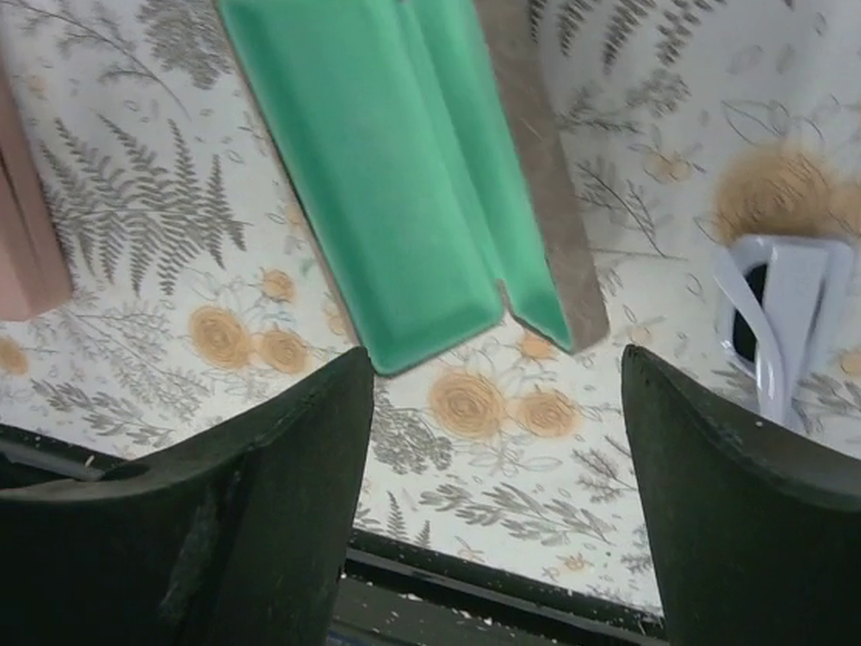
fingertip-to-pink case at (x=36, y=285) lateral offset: left by 25.6 cm
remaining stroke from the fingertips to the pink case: 13.4 cm
